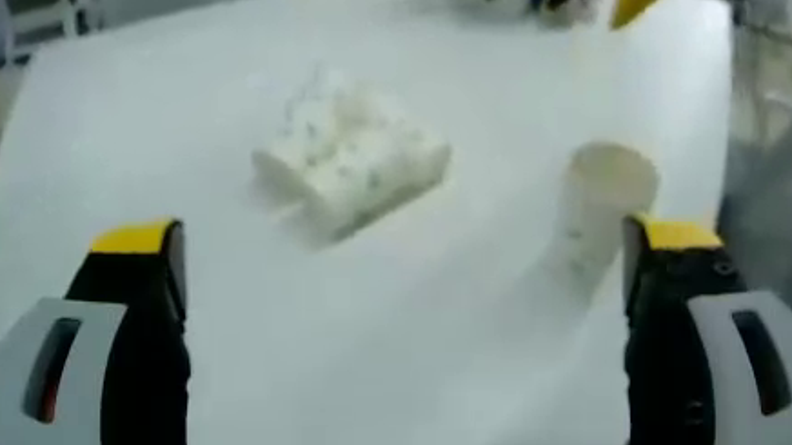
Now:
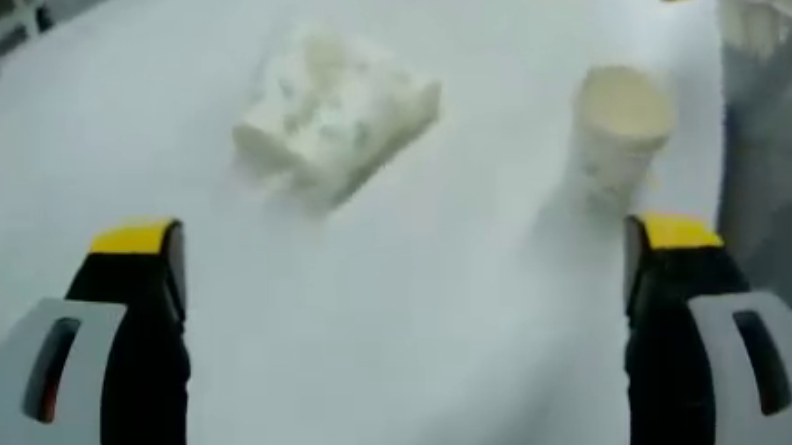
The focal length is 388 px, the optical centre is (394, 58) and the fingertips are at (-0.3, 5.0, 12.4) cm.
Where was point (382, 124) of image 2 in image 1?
[392, 175]
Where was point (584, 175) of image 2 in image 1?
[567, 239]
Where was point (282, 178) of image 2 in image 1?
[294, 207]
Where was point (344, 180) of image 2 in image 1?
[351, 218]
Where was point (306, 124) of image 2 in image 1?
[324, 163]
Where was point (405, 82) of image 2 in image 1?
[419, 141]
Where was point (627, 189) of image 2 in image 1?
[607, 257]
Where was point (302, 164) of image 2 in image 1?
[314, 197]
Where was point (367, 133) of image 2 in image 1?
[378, 181]
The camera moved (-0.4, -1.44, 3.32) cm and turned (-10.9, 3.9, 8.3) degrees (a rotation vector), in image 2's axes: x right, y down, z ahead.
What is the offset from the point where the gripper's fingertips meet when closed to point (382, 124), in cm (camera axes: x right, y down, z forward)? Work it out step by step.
In image 1: (392, 175)
Lens distortion: too large to triangulate
Depth by eye ≈ 29.9 cm
Right of the camera = (x - centre x) * depth / focal length = (382 - 394) * 29.9 / 388 = -0.9 cm
Down from the camera = (y - centre y) * depth / focal length = (124 - 58) * 29.9 / 388 = 5.1 cm
From the fingertips = (right, down, depth) - fingertips = (-0.9, 5.1, 29.9) - (-0.3, 5.0, 12.4) = (-0.6, 0.1, 17.5) cm
Is that point where the fingertips would close? no
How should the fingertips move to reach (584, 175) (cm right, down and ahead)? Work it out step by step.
In image 1: (567, 239)
Lens distortion: too large to triangulate
Depth by eye ≈ 23.3 cm
Right of the camera ≈ 12.9 cm
Down from the camera ≈ 7.9 cm
From the fingertips = (right, down, depth) - fingertips = (12.9, 7.9, 23.3) - (-0.3, 5.0, 12.4) = (13.2, 2.9, 10.9) cm
Is that point where the fingertips would close? no
